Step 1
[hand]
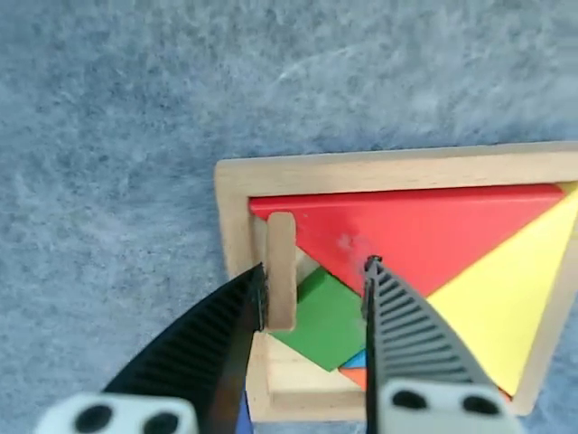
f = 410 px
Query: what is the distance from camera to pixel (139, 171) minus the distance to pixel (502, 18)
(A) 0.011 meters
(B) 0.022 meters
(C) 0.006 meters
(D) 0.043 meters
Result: B
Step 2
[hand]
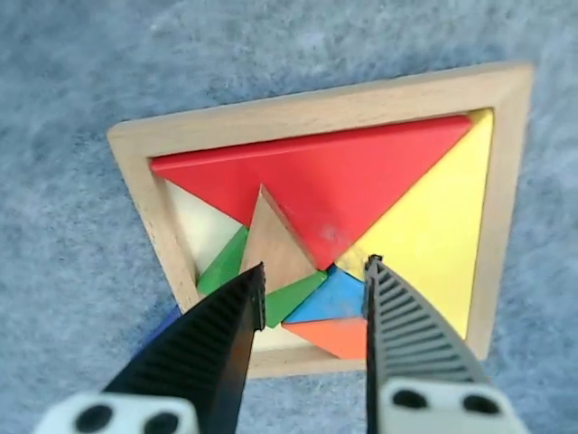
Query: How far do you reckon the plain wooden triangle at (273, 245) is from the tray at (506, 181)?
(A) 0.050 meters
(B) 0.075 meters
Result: B
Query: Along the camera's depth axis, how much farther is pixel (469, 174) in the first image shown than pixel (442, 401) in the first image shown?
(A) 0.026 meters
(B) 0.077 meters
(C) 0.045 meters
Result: C
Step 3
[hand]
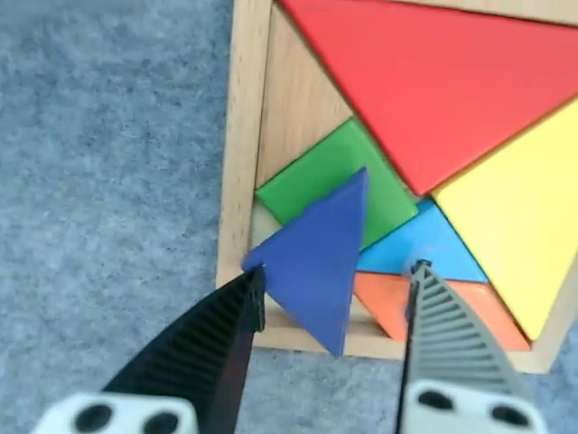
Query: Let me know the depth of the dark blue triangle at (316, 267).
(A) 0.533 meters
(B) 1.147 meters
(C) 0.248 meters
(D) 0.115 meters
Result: D
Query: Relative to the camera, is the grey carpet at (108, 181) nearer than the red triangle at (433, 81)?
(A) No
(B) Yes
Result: A
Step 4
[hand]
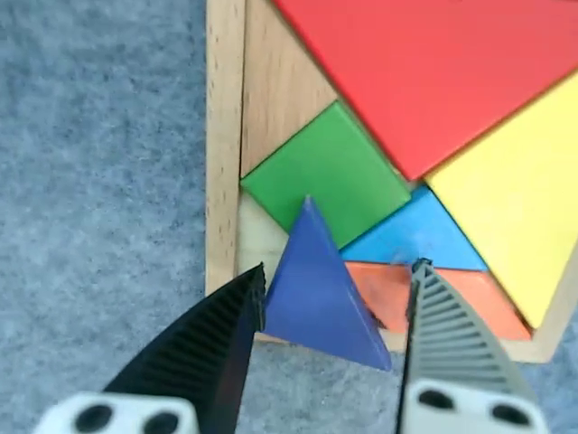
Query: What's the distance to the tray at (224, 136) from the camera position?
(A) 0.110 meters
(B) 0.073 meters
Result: A
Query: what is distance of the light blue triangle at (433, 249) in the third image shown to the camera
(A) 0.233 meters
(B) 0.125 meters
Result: B
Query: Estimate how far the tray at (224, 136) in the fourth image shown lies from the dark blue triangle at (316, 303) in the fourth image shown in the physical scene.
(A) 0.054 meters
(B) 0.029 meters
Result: A
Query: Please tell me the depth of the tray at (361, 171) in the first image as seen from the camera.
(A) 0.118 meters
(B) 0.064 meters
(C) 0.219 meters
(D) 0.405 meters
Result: A
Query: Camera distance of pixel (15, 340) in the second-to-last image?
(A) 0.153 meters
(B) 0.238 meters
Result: A
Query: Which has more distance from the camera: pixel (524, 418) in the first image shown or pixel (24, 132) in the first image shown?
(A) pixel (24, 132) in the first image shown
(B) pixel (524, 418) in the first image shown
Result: B
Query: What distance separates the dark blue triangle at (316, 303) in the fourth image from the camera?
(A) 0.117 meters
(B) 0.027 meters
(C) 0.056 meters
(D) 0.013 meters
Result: A
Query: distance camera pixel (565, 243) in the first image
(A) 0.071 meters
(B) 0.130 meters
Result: B
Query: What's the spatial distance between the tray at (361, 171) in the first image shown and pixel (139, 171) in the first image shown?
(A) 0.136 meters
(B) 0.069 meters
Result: B
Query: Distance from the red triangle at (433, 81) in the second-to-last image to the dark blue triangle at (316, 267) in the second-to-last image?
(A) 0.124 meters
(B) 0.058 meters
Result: B
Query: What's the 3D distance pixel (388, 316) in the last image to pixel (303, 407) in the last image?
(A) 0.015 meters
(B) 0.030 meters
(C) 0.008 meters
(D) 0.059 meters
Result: D
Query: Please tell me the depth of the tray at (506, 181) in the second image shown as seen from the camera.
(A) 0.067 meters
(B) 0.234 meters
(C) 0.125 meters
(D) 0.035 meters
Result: C
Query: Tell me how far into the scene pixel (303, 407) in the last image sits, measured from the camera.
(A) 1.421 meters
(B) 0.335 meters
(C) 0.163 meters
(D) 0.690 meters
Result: C
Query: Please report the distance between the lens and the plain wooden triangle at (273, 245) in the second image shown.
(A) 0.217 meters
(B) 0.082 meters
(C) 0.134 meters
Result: C
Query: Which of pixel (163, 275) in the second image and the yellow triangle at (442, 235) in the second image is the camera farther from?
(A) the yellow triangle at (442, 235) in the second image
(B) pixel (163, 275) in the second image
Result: B
